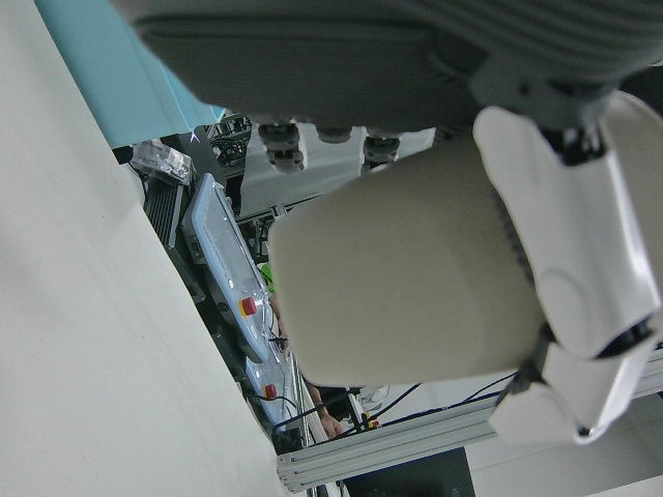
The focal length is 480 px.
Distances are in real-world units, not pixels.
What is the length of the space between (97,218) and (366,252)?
0.404m

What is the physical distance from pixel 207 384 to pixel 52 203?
297 millimetres

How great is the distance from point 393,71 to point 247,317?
28.42 inches

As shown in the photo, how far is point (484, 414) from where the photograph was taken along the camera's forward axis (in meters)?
0.741

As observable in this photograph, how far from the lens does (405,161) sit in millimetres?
125

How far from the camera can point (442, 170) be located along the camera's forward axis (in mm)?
115

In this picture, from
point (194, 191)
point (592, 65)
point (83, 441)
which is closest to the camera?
point (592, 65)

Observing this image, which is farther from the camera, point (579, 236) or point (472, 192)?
point (472, 192)

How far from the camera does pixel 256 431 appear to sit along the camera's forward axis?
71.9 cm

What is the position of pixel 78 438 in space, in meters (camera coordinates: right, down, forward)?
(-0.181, 0.136, 0.338)

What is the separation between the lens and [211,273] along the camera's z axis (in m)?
0.713

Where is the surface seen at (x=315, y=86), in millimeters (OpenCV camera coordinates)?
(-3, -28, 85)

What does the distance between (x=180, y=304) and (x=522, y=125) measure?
1.814ft

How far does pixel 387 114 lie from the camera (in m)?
0.092

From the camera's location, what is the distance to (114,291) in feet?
1.451

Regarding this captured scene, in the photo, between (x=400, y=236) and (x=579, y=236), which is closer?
(x=579, y=236)

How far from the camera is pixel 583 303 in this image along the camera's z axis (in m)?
0.083

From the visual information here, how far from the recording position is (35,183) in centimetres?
37.3

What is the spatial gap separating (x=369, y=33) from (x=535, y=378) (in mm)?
87

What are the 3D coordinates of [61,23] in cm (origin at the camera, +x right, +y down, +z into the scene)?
(-26.2, -21.5, 46.0)

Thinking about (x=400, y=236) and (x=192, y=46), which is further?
(x=400, y=236)

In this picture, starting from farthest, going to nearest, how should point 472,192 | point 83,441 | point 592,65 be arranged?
point 83,441 → point 472,192 → point 592,65

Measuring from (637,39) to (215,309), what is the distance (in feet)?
2.411
